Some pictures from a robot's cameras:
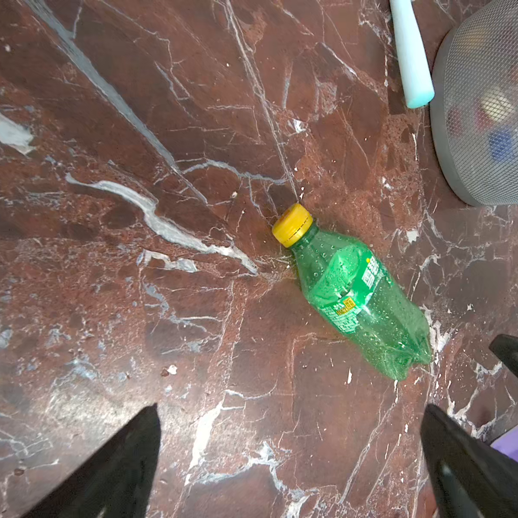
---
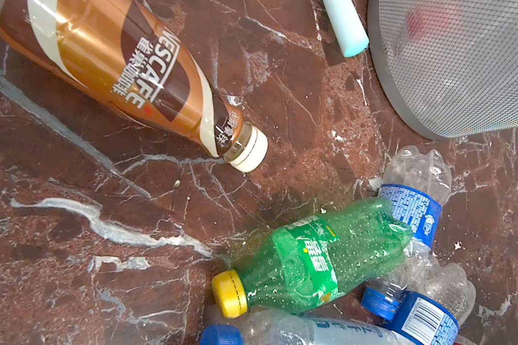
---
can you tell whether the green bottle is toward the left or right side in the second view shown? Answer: Right.
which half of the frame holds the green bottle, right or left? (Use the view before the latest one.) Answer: Right.
